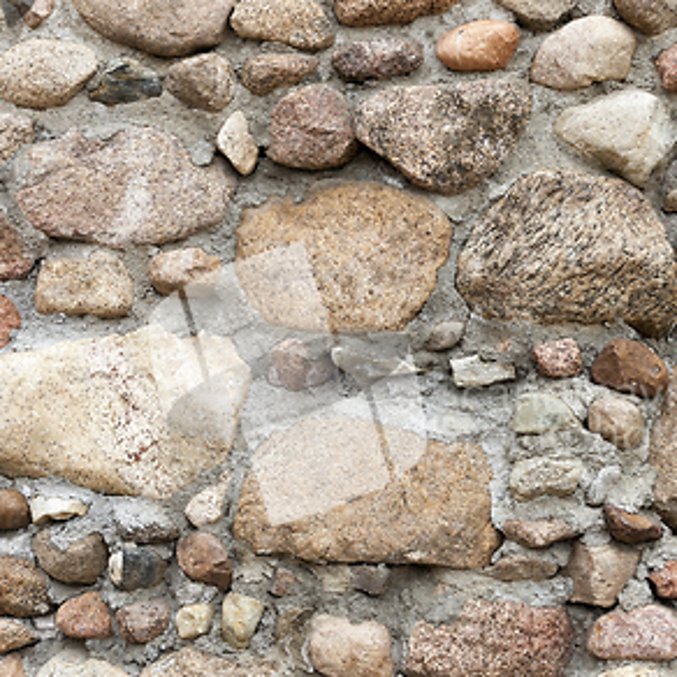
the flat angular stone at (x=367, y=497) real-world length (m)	0.36
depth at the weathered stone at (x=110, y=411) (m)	1.79
